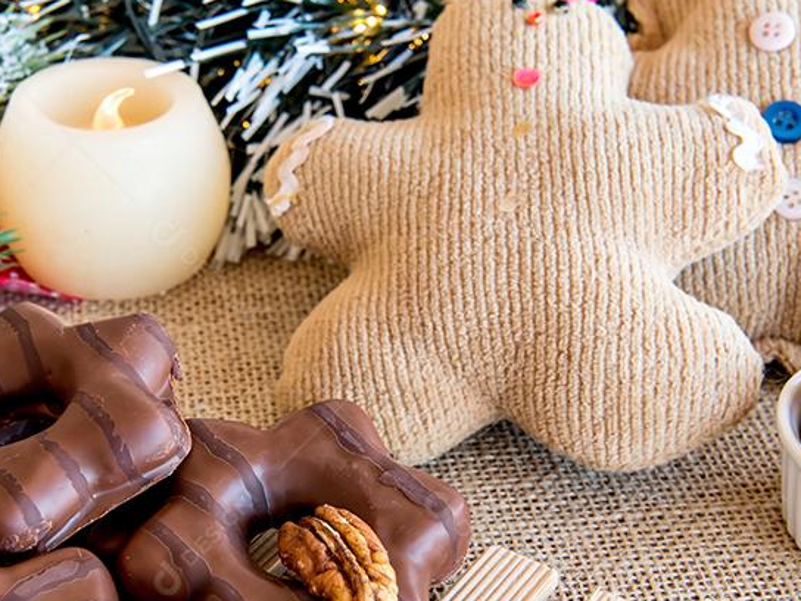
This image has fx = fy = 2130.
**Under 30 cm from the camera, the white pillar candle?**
no

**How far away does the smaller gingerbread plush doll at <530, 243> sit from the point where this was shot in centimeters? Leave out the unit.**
52.0

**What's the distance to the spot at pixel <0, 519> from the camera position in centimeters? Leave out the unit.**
44.4

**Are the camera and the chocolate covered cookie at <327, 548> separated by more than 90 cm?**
no

